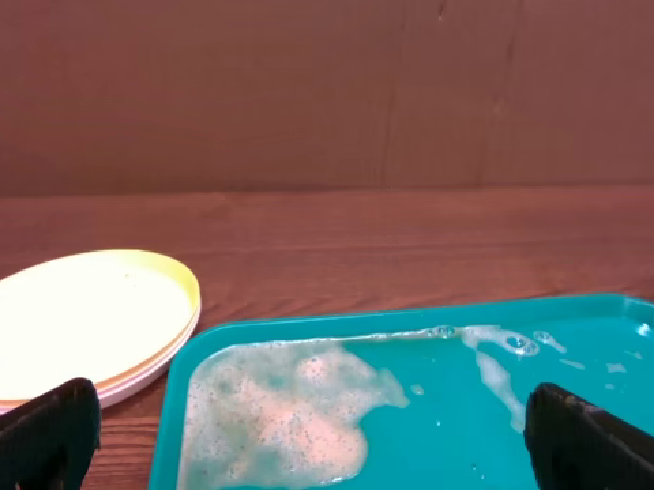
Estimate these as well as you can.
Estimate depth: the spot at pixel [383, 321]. Looks like 14.4 inches.
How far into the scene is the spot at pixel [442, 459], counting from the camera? 10.6 inches or so.
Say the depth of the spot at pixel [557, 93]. 23.5 inches from the camera.
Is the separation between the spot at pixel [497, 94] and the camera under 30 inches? yes
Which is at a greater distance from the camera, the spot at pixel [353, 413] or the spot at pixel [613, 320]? Looks like the spot at pixel [613, 320].
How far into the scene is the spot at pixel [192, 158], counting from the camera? The camera is 23.6 inches from the spot at pixel [192, 158].
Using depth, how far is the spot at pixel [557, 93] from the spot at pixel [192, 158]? About 19.7 inches, straight-line.
